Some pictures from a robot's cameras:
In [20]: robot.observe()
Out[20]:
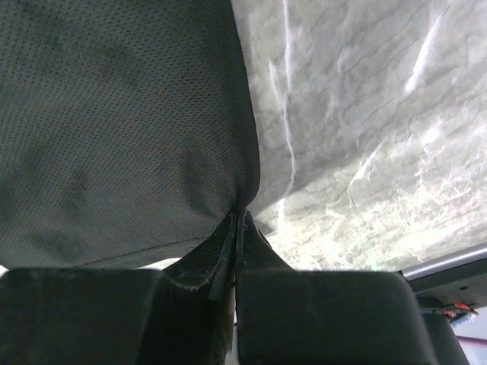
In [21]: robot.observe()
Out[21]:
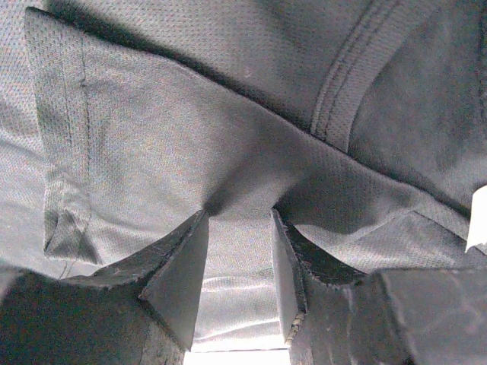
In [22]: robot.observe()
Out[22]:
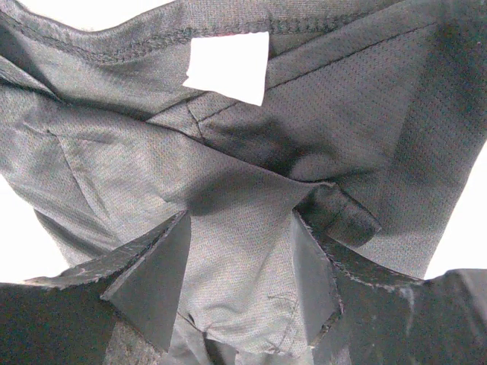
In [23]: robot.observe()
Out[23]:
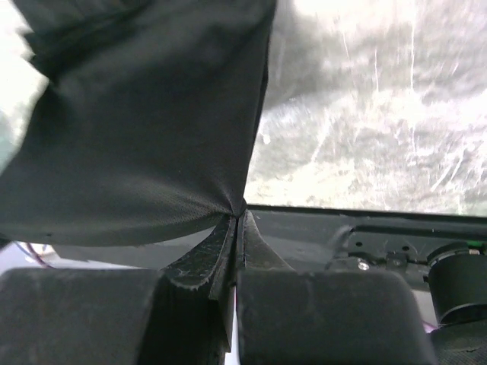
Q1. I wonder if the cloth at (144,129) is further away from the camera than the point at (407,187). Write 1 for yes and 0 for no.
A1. 1

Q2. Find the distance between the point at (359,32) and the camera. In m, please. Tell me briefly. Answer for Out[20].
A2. 0.089 meters, roughly.

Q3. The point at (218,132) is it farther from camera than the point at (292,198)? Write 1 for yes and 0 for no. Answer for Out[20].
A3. 0

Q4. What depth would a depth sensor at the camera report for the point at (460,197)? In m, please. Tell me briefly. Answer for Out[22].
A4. It's roughly 0.122 meters from the lens.

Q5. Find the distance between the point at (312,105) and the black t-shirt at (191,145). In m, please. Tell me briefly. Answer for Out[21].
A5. Around 0.052 meters, point to point.

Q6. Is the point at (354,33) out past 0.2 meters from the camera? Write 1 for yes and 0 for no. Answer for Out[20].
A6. 0

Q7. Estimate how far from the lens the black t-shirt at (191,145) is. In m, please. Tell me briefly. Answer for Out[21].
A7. It's roughly 0.127 meters from the lens.

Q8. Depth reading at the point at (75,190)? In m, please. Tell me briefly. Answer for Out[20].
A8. Maybe 0.130 meters.

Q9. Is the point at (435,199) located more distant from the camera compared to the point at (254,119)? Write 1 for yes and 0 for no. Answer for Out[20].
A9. 1

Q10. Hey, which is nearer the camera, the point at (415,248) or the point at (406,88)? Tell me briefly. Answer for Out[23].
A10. The point at (406,88), I think.

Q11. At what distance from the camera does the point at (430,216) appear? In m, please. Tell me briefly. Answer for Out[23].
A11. Somewhere near 0.257 meters.

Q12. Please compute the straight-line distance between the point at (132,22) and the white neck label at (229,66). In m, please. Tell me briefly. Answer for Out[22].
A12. Just about 0.039 meters.

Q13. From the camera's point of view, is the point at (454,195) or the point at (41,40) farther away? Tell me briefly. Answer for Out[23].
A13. The point at (41,40) is farther.

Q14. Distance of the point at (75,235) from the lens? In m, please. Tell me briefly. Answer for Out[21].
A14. Looks like 0.189 meters.

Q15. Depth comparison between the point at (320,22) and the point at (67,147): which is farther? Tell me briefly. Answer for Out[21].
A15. Farther: the point at (67,147)

